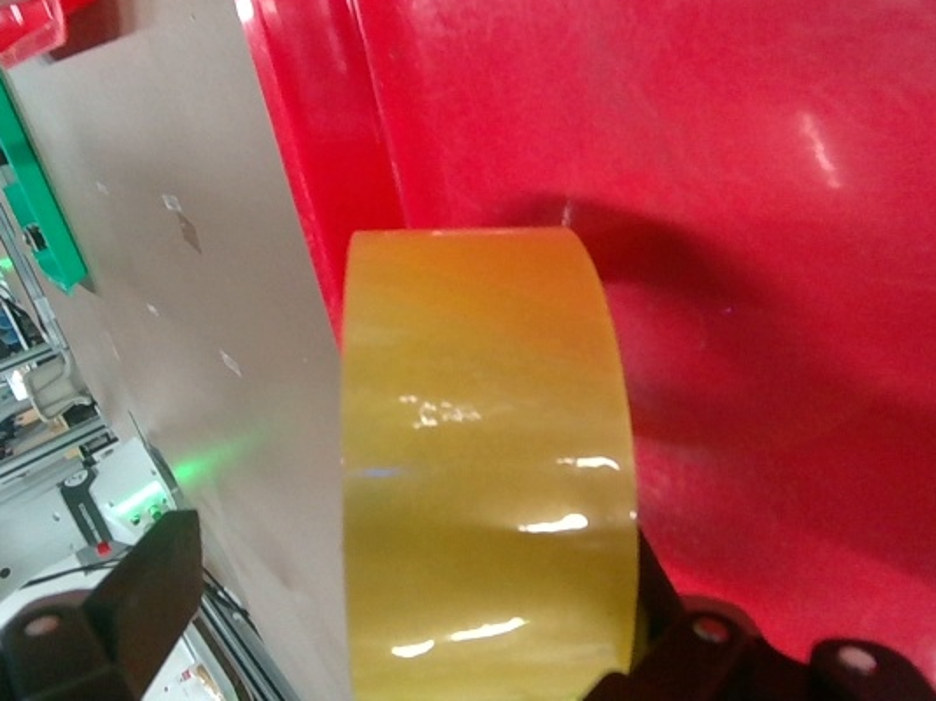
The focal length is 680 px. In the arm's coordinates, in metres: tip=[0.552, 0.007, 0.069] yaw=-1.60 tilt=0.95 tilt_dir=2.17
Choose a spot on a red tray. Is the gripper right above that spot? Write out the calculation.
Red tray: at (730, 70)
Going straight down, the gripper lands at: (591, 392)
Offset right in the image ≈ 0.021 m
Offset up in the image ≈ 0.102 m
Image right, in the arm's axes = (cos(yaw), sin(yaw)) = (cos(-1.60), sin(-1.60)) = (-0.029, -1.000)
Image up, in the arm's axes = (-sin(yaw), cos(yaw)) = (1.000, -0.029)
Move = offset right × image right + offset up × image up = 0.021 × (-0.029, -1.000) + 0.102 × (1.000, -0.029) = (0.101, -0.024) m
Goal = tip + move = (0.552, 0.007) + (0.101, -0.024) = (0.653, -0.017) m
Distance to move = √(0.101² + (-0.024)²) = 0.104 m
Lined up (within 0.02 m)? 0.104 ≥ 0.02, so no
